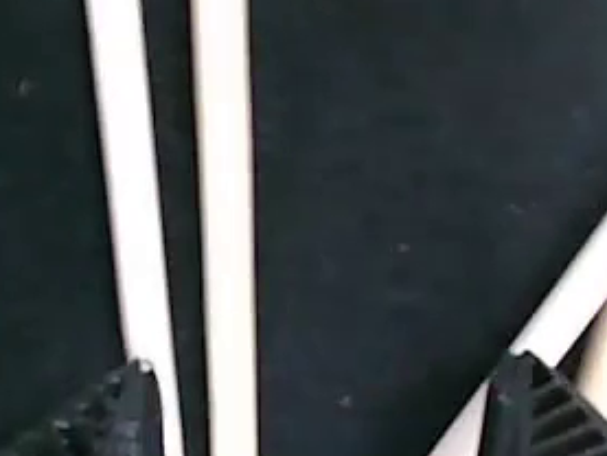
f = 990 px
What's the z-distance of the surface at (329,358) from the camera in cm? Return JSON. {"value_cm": 12.6}
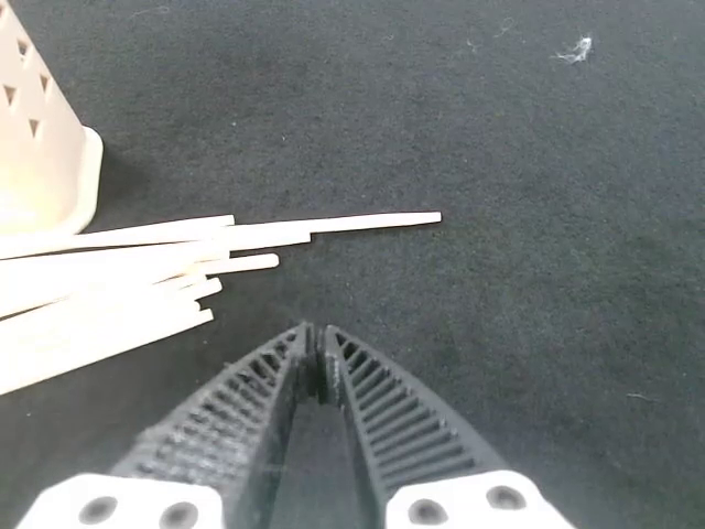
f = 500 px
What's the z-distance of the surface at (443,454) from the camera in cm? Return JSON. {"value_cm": 8.9}
